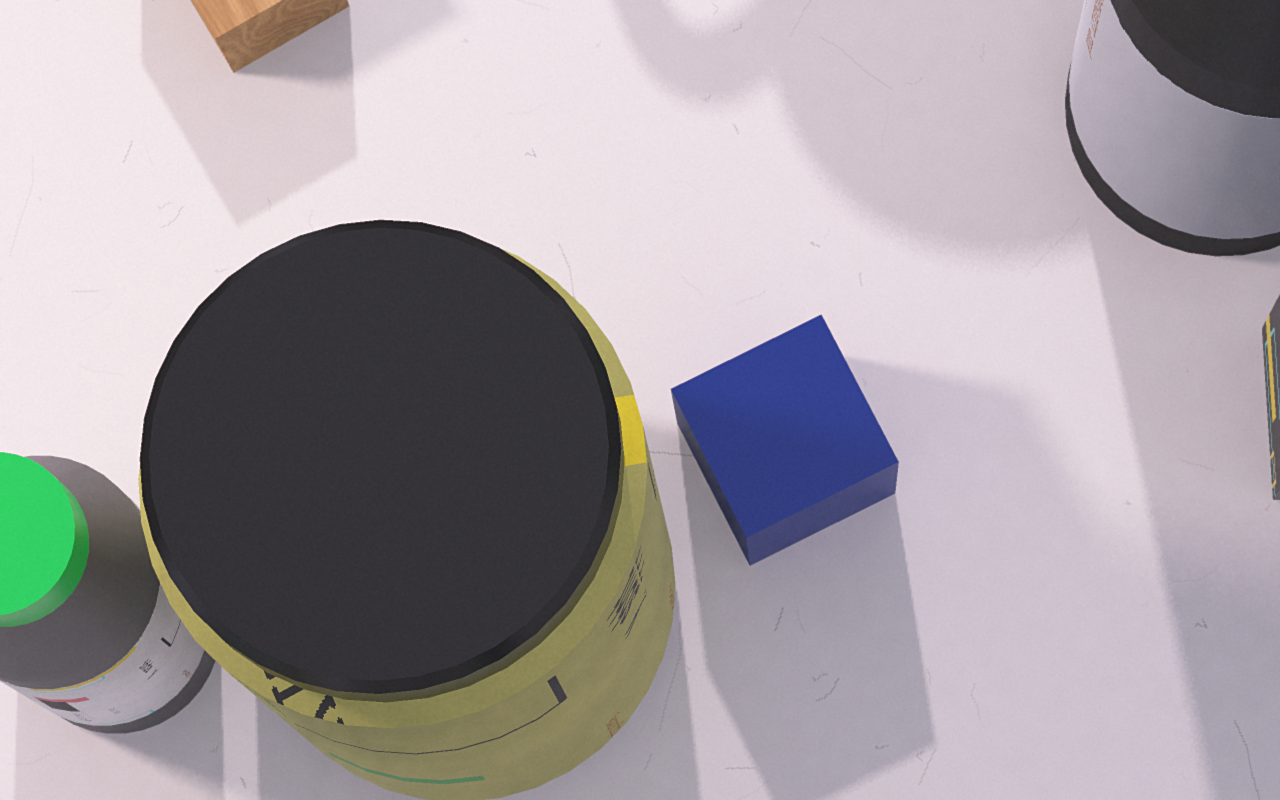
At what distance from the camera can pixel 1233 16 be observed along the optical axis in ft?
2.102

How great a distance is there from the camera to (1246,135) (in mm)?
679

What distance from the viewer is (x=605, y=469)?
23.93 inches

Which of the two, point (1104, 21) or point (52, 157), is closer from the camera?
point (1104, 21)

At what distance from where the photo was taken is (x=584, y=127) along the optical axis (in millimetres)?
779

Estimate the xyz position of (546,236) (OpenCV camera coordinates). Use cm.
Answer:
(-2.0, -3.5, 77.4)

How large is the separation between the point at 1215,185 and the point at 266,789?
23.3 centimetres

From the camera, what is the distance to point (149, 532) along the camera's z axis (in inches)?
24.75

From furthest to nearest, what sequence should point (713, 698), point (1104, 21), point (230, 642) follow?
point (713, 698) → point (1104, 21) → point (230, 642)

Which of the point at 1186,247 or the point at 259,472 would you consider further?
the point at 1186,247

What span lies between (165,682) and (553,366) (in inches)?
6.07

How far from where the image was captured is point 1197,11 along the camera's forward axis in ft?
2.114

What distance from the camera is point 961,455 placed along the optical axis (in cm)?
76.0

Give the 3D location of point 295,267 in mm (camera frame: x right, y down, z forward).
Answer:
(-59, -23, 618)

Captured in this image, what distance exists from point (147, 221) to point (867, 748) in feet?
0.634

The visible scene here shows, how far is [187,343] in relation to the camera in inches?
24.25

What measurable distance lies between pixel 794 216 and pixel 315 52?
111 mm
